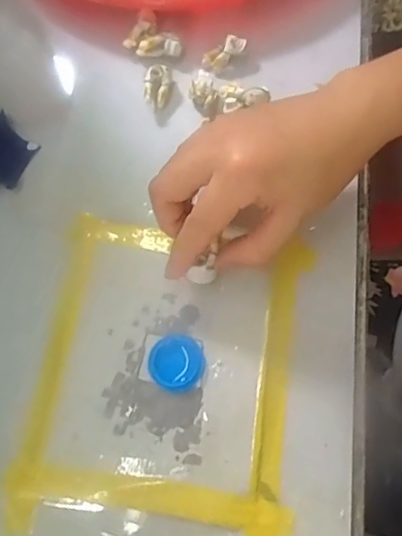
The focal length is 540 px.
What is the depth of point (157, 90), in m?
0.36
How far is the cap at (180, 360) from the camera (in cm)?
29.7
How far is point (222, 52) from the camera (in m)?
0.38
